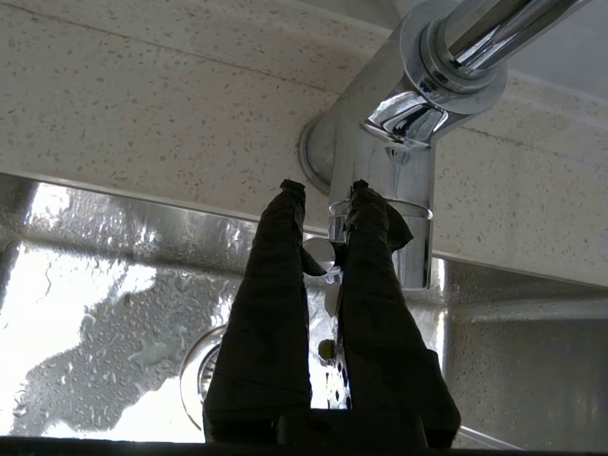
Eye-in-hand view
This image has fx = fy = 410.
* **pixel (179, 244) distance from viewpoint:** 31.5 centimeters
* **camera depth of pixel (119, 286):** 38.8 centimeters
* **sensor-to-pixel (173, 48) distance:** 22.9 centimeters
* **3D dist pixel (179, 244) to pixel (593, 282):** 28.7 centimeters
* **closer one (pixel (593, 282), pixel (134, 241)):** pixel (593, 282)
* **nearest to cam (pixel (82, 228)|pixel (75, 54)):** pixel (75, 54)
* **straight-line distance pixel (119, 286) to pixel (134, 241):** 7.9 centimeters
